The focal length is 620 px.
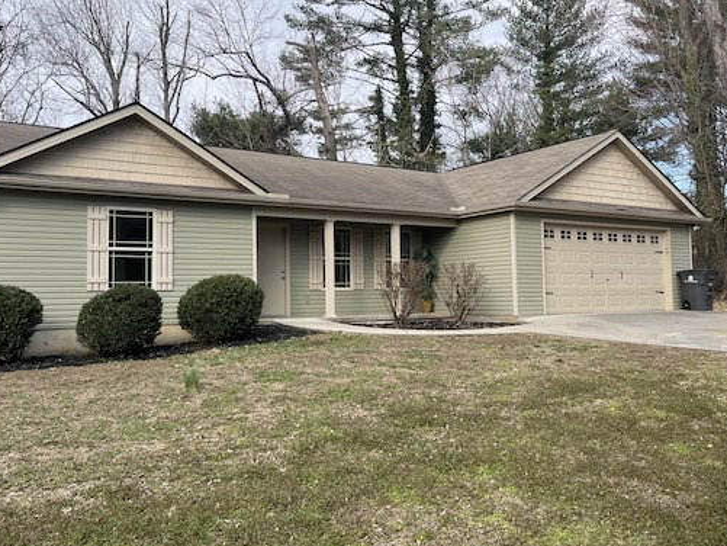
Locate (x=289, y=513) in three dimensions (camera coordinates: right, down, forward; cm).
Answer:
(-40, 129, 339)

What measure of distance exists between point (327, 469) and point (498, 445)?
1279mm

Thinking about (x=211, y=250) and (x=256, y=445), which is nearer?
(x=256, y=445)

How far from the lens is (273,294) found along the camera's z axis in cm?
1354

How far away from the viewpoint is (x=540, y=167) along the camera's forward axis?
594 inches

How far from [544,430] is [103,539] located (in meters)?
3.16

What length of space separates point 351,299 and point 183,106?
15.7m

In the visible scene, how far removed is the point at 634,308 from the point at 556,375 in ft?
31.4

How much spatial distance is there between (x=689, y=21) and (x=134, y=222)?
2025 centimetres

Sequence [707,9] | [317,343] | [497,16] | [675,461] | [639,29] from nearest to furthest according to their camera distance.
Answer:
[675,461]
[317,343]
[707,9]
[639,29]
[497,16]

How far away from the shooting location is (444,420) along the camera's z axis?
16.6 feet

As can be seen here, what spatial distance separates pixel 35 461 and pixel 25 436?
0.72 m

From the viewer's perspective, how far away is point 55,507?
345 centimetres

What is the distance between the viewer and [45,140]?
992 cm

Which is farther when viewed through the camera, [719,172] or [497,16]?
[497,16]

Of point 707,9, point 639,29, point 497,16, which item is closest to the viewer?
point 707,9

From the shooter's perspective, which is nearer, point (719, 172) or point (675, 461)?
point (675, 461)

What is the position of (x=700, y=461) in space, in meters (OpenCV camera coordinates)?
(2.22, 1.24, 4.18)

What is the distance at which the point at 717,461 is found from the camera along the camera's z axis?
4.18 metres

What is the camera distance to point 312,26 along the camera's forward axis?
1030 inches

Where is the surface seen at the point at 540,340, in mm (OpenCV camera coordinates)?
(2674, 1015, 9500)

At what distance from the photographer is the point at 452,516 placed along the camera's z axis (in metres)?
3.40

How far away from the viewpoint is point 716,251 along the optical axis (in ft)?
71.6
